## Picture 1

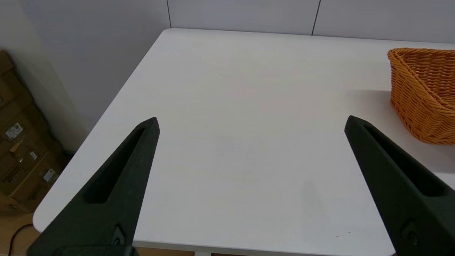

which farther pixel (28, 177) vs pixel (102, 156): pixel (28, 177)
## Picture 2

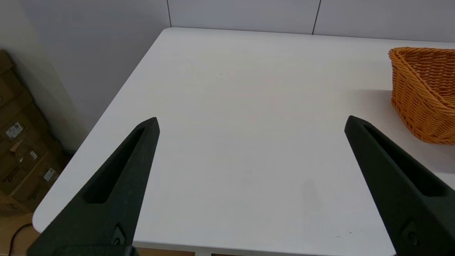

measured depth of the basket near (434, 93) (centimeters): 32.6
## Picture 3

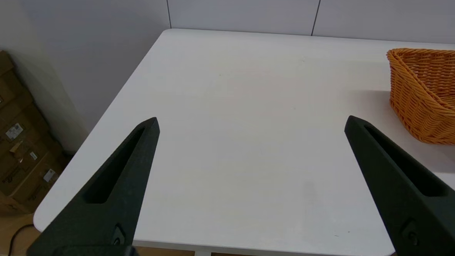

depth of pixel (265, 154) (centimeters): 36.3
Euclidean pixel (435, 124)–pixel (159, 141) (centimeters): 40.3
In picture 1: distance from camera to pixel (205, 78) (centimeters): 50.7
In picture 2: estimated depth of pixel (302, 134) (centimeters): 39.5
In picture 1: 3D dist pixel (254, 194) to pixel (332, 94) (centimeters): 28.2
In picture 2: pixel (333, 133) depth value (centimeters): 39.8
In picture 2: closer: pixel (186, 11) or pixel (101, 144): pixel (101, 144)
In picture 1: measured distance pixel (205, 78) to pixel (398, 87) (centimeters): 34.9
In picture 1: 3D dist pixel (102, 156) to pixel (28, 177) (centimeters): 89.0
